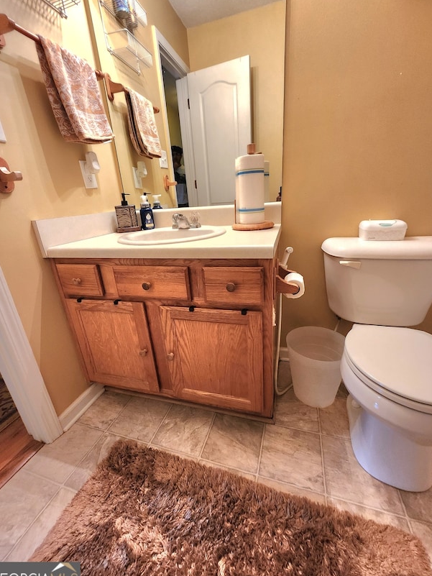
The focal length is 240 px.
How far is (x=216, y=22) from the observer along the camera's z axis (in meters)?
1.14

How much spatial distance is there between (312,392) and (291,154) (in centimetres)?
114

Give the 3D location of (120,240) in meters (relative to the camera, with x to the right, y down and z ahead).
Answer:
(-0.42, -0.21, 1.06)

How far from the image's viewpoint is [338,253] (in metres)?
1.04

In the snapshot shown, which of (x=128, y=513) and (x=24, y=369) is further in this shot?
(x=24, y=369)

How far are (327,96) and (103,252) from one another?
3.73 feet

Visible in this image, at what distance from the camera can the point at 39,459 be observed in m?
1.06

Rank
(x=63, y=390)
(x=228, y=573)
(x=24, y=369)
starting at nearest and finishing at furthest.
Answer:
(x=228, y=573), (x=24, y=369), (x=63, y=390)

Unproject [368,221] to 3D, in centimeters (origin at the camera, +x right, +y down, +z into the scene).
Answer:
(68, -30, 107)

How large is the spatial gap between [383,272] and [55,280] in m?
1.42

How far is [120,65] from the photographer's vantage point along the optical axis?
1.32 metres

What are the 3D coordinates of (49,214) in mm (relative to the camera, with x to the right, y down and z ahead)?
(-717, -317, 1052)

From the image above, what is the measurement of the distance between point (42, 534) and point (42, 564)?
105 millimetres

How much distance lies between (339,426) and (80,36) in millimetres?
2163

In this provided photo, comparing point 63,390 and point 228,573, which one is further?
point 63,390

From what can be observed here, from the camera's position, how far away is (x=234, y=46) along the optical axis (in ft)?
3.75

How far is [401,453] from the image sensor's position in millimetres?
837

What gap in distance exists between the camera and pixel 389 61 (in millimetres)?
923

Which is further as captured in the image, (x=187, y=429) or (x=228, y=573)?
(x=187, y=429)

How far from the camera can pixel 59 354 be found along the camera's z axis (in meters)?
1.15

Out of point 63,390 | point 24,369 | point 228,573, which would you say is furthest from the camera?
point 63,390

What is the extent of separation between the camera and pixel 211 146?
4.29 feet

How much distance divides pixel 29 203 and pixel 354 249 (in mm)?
1333
